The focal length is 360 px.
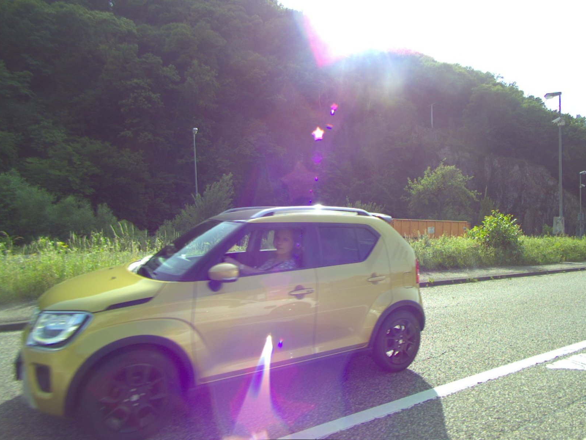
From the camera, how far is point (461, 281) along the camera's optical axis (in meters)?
4.01

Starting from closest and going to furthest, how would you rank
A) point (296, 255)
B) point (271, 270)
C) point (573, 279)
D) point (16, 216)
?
point (271, 270), point (296, 255), point (573, 279), point (16, 216)

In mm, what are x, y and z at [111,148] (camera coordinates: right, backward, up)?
(-34165, -69124, 12870)

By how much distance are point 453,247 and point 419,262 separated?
0.68 m

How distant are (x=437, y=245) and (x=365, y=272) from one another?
1118 mm

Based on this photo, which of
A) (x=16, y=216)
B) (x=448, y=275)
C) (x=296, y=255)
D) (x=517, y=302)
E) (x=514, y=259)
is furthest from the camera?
(x=16, y=216)

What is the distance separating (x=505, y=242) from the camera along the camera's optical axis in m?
12.6

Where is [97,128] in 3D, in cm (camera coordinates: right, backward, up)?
(-4300, -8104, 1924)

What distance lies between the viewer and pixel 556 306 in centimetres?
595

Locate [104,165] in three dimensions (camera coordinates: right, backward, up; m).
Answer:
(-33.67, -65.85, 9.45)

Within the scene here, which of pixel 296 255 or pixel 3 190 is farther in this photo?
pixel 3 190

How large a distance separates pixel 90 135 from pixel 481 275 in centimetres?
7393

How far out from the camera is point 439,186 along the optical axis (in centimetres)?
3586

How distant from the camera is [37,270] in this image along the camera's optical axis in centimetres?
639

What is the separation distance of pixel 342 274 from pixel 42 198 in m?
32.8

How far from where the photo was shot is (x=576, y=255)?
44.9ft

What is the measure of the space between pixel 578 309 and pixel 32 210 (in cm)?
3478

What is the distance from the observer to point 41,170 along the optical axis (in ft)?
192

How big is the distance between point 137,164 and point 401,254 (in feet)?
235

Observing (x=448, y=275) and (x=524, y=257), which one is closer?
(x=448, y=275)

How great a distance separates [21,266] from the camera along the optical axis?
21.2ft

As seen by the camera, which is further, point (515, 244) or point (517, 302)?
point (515, 244)

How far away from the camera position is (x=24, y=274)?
21.1 ft
